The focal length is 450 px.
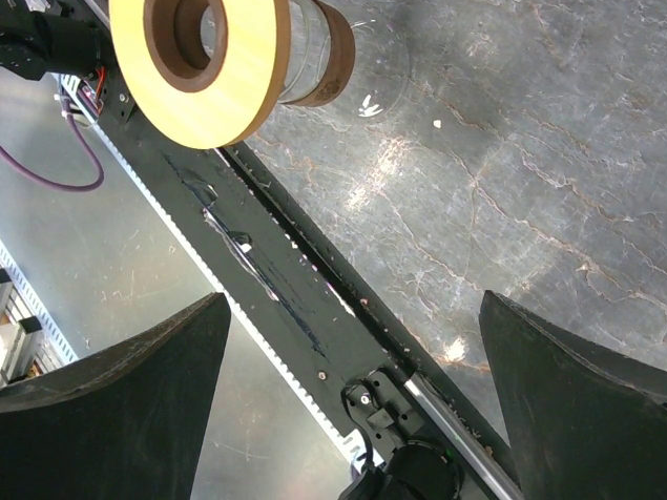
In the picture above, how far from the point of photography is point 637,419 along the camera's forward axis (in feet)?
0.21

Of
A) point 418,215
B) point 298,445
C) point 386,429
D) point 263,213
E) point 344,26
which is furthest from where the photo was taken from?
point 298,445

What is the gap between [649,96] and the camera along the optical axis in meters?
0.28

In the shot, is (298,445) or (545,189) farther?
(298,445)

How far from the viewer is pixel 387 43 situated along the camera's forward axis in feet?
1.23

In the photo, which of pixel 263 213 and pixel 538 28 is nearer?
pixel 538 28

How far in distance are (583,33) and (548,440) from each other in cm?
30.4

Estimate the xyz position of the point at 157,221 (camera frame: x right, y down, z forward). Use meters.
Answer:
(-0.217, -0.036, 0.572)

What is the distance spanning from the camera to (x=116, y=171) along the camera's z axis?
59.8cm

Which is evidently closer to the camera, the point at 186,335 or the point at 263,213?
the point at 186,335

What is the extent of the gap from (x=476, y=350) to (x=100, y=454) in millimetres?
351

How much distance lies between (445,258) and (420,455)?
176 mm

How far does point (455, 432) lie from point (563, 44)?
1.092ft

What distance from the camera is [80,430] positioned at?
2.86 inches

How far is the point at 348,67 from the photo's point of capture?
1.003 feet

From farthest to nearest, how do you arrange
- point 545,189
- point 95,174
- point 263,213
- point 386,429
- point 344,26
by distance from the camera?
point 95,174, point 263,213, point 386,429, point 545,189, point 344,26

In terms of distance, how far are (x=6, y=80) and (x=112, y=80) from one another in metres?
0.27

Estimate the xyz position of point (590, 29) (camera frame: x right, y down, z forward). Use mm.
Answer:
(175, -149, 294)

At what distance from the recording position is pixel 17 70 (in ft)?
1.61

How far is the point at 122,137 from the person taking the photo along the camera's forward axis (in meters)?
0.57

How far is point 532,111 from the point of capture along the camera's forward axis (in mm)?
324

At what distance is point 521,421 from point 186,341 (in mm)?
86

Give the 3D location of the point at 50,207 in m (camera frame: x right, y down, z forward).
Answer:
(-0.422, -0.064, 0.698)
